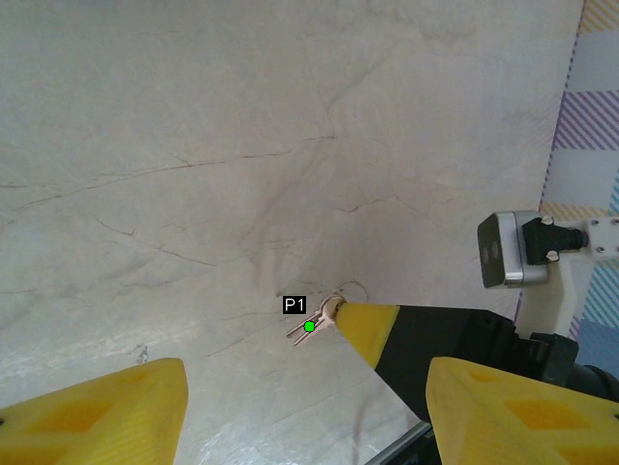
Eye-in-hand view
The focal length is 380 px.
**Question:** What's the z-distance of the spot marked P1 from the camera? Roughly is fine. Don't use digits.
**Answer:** twenty-four centimetres

